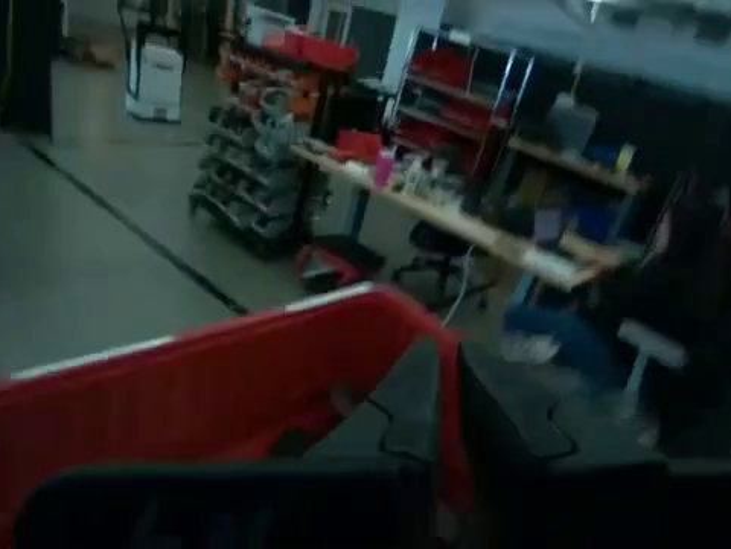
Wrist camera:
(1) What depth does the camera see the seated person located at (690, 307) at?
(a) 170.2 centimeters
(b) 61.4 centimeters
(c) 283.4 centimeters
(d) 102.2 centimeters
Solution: a
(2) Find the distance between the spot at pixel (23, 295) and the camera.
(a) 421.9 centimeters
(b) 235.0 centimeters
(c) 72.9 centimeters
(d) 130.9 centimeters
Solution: b
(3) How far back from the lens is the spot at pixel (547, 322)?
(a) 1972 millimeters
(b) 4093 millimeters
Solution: a
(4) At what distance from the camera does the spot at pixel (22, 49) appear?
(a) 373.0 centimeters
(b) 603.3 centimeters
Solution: a
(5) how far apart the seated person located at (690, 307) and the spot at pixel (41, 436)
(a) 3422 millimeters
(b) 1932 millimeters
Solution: b
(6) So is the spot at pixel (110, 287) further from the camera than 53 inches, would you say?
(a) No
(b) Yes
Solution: b
